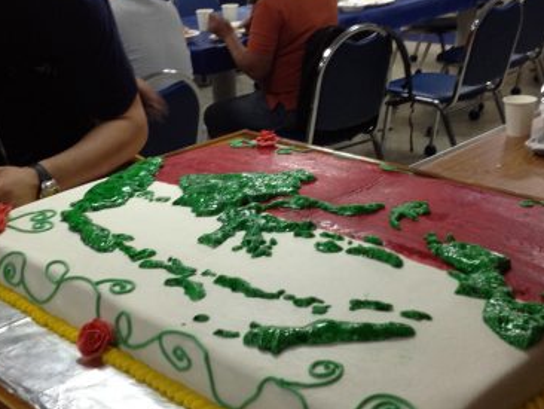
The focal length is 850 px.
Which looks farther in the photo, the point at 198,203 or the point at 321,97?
the point at 321,97

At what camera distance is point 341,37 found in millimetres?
2737

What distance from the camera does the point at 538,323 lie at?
2.94ft

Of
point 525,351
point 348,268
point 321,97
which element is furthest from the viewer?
point 321,97

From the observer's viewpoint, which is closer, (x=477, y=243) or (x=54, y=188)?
(x=477, y=243)

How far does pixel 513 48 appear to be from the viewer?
3567 millimetres

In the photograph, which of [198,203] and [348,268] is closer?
[348,268]

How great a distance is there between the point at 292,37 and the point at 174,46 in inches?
17.6

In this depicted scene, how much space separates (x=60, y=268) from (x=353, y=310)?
15.5 inches

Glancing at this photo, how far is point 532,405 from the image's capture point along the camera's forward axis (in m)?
0.87

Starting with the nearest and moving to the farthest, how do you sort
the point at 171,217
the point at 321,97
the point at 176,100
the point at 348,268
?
the point at 348,268
the point at 171,217
the point at 176,100
the point at 321,97

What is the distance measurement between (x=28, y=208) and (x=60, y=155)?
0.61 ft

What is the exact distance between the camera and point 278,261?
1071 millimetres

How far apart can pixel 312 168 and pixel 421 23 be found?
3.62 meters

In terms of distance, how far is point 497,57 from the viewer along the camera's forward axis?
3498 millimetres

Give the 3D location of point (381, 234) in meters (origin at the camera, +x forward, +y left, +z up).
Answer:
(1.15, -0.14, -0.04)

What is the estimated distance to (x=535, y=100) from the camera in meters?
1.97

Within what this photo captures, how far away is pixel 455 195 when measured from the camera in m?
1.29

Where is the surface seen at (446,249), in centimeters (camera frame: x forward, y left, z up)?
(107, -22, -5)

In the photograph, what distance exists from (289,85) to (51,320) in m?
2.13

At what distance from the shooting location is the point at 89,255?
44.3 inches

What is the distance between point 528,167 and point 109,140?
87cm

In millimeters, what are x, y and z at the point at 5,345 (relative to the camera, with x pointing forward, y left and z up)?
(1034, 326, -173)
